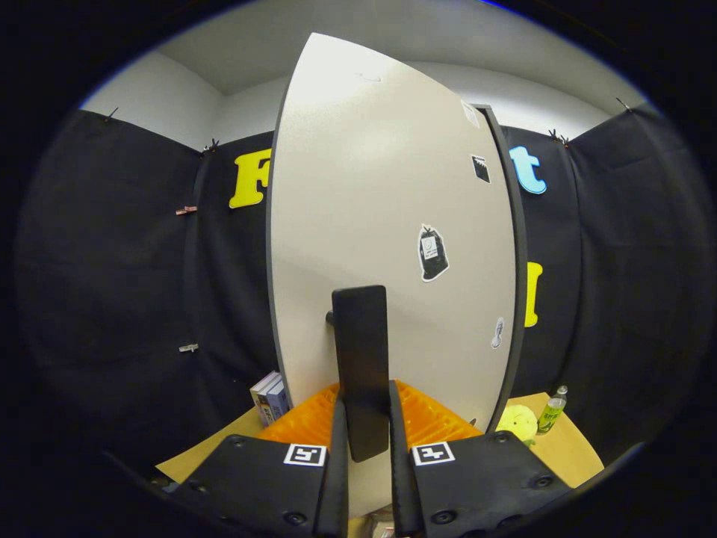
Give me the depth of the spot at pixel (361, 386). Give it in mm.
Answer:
113 millimeters.
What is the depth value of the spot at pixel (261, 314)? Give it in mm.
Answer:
908 millimeters.
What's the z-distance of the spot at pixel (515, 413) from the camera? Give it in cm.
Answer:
45.7 centimeters.
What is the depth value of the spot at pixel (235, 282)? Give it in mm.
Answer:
923 millimeters.
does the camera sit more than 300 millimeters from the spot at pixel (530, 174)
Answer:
Yes.
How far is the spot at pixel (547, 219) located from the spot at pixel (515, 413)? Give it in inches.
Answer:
33.3 inches.
